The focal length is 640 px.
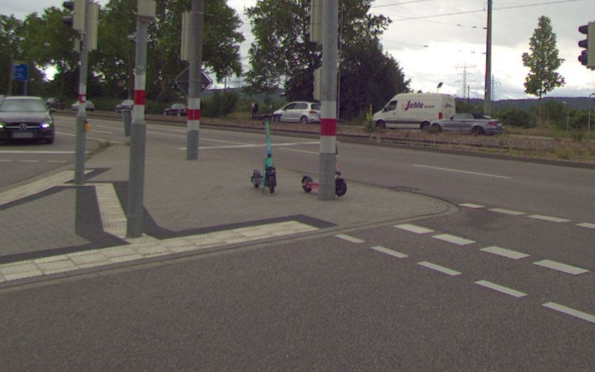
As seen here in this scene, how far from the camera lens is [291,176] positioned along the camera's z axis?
1265 cm

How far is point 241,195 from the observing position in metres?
10.3

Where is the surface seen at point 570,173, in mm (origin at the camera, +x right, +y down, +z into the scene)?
(5834, -256, 13517)

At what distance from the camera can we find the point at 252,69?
6551 cm

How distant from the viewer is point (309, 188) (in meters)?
10.5

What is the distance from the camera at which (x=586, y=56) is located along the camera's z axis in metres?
15.7

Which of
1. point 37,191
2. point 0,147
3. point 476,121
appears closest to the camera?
point 37,191

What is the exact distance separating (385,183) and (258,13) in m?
47.4

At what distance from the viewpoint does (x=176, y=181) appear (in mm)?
12012

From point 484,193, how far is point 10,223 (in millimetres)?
6963

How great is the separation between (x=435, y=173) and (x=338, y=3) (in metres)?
44.9

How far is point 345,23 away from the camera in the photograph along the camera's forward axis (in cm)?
5615

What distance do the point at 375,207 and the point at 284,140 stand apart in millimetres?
14881

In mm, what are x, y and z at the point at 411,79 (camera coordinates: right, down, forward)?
(10453, -9333, 57939)

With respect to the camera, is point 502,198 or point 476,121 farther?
point 476,121

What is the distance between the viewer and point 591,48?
15597 millimetres

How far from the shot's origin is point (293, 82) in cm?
5774

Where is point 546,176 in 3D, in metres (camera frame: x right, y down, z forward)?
(5.06, -0.17, 12.86)

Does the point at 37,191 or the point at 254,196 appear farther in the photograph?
the point at 37,191

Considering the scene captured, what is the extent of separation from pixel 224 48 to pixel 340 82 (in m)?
19.2

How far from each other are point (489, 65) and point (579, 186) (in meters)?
37.0

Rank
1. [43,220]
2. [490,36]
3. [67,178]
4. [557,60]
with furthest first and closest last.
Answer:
[490,36]
[557,60]
[67,178]
[43,220]
